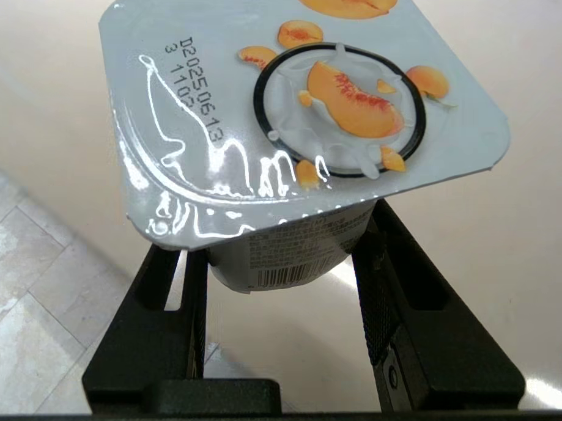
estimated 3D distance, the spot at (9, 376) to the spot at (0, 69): 1185 millimeters
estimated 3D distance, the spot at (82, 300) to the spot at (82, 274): 94 millimeters
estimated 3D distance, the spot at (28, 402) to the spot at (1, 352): 206 millimeters
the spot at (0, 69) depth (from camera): 383 millimeters
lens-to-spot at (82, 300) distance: 1245 millimeters
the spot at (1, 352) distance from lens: 1212 millimeters
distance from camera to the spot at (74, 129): 323 millimeters
